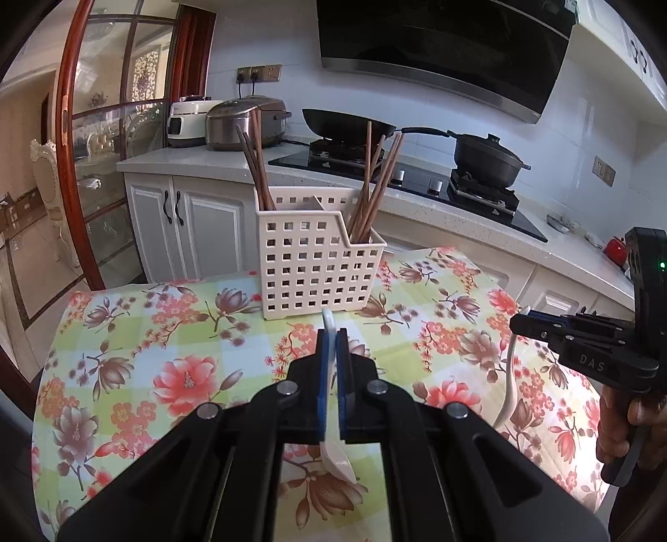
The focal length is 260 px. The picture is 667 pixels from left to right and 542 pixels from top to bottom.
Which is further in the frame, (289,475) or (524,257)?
(524,257)

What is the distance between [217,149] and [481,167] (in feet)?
2.958

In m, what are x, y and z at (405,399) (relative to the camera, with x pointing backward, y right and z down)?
(-0.072, 0.023, 0.040)

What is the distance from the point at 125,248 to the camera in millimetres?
1077

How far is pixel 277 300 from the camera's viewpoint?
297 millimetres

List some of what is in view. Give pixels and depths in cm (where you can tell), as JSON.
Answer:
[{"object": "white spoon", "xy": [339, 457]}, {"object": "bench", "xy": [125, 334], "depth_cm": 24.5}, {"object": "cream lattice basket", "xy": [317, 267], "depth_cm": 28.7}]

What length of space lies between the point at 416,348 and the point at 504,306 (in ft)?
0.790

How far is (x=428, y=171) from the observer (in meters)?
0.898

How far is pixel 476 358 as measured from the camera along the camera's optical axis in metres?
0.298

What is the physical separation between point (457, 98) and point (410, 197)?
0.678 m

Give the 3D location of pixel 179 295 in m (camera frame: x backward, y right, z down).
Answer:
(-0.321, -0.219, 0.030)

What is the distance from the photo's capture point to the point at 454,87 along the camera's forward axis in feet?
2.271

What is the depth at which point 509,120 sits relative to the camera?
73.7 cm

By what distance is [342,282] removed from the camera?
1.016ft

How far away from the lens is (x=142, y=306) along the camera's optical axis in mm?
289

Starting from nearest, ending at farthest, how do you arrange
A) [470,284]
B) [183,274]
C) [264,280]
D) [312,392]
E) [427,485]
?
[427,485], [312,392], [264,280], [470,284], [183,274]

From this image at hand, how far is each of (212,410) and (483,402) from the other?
0.987ft

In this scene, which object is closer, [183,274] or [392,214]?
[392,214]
